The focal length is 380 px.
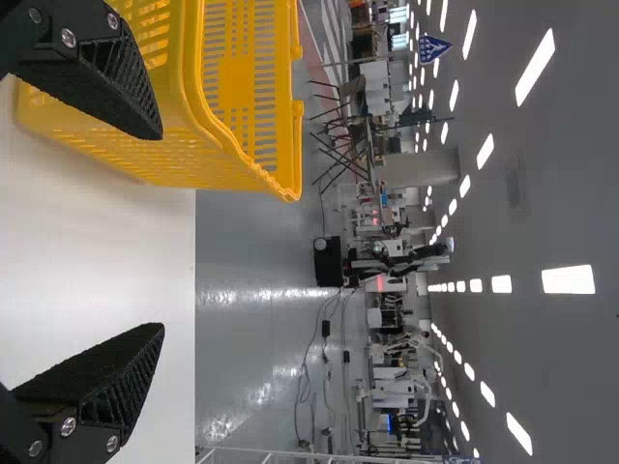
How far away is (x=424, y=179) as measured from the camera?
7.273 metres

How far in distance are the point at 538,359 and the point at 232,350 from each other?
4.206m

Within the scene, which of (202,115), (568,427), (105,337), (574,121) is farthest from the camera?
(568,427)

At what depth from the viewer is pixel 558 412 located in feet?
14.169

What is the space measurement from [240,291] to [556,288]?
11.750ft

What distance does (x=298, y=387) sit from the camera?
3.511 meters

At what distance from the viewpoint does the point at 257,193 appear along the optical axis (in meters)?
2.894

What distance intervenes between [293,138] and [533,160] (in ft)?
15.891

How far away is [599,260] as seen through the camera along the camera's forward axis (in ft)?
10.858

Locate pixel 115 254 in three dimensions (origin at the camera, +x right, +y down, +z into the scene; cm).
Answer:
(-21.8, 2.7, 41.7)

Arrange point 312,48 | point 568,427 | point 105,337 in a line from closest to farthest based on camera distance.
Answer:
point 105,337 < point 568,427 < point 312,48

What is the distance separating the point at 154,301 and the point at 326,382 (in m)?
4.547

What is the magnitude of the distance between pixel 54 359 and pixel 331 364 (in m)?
4.954

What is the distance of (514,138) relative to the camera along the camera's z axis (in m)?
4.990

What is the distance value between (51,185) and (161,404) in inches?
11.96

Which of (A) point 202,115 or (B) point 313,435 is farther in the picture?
(B) point 313,435

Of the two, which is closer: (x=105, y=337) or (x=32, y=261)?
(x=32, y=261)

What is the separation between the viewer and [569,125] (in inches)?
143.48

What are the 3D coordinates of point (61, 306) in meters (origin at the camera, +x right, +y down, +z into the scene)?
(-0.230, 0.071, 0.344)

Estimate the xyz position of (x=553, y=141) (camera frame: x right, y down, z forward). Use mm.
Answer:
(2519, -930, 3967)

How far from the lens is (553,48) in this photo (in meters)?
3.820

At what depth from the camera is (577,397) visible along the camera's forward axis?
152.14 inches

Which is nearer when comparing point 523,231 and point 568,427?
point 568,427
